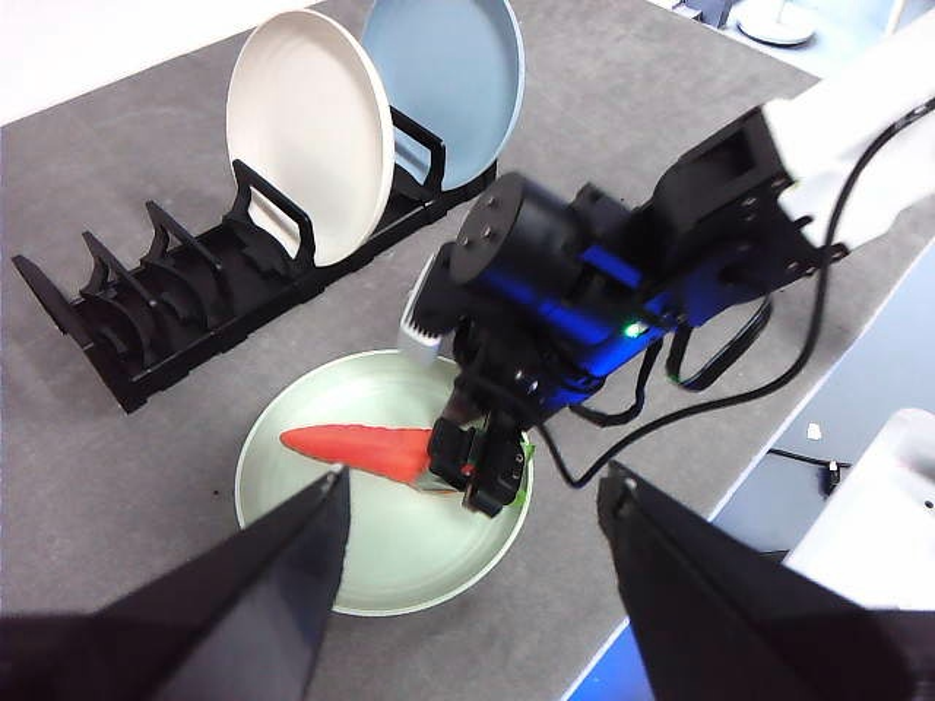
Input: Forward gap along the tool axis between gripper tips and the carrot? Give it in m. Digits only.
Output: 0.297
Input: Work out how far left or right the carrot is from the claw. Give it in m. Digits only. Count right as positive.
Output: -0.059
